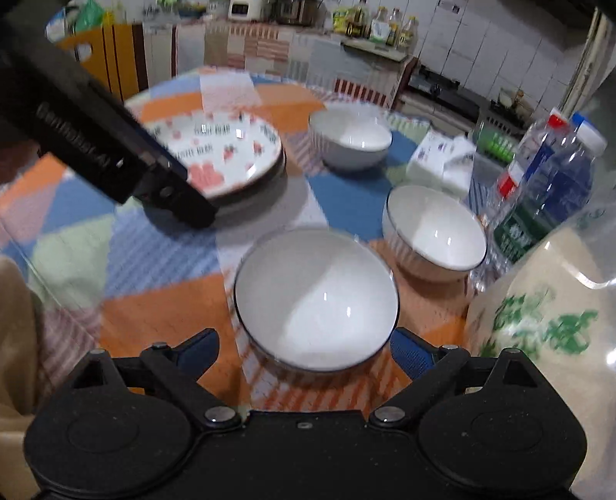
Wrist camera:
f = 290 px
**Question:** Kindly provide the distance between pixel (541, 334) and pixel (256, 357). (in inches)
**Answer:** About 8.2 inches.

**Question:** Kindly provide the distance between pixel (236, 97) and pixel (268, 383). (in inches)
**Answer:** About 21.0 inches.

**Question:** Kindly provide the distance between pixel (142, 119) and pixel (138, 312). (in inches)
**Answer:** About 16.0 inches.

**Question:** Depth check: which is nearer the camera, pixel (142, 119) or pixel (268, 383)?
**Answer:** Pixel (268, 383).

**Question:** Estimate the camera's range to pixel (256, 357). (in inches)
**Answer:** About 8.8 inches.

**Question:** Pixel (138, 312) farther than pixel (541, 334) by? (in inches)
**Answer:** About 4.1 inches.

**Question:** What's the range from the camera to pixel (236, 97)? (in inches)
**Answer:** About 19.7 inches.

